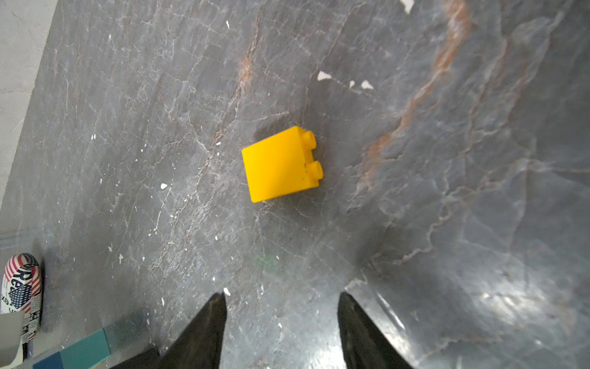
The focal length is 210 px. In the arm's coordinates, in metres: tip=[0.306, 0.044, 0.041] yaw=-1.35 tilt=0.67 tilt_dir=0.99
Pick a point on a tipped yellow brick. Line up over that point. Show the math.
Tipped yellow brick: at (281, 164)
Where the gripper would land: (311, 275)
Gap right in the image ≈ -0.012 m
Gap up in the image ≈ 0.061 m
Image right, in the arm's axes = (cos(yaw), sin(yaw)) = (cos(-1.35), sin(-1.35)) = (0.219, -0.976)
Image up, in the arm's axes = (-sin(yaw), cos(yaw)) = (0.976, 0.219)
Move = gap right · image right + gap up · image up = -0.012 · (0.219, -0.976) + 0.061 · (0.976, 0.219) = (0.057, 0.025) m
Target = tip + move = (0.306, 0.044) + (0.057, 0.025) = (0.363, 0.069) m
Length of the move = √(0.057² + 0.025²) = 0.062 m
Lined up before the move (within 0.02 m)? 0.062 ≥ 0.02, so no
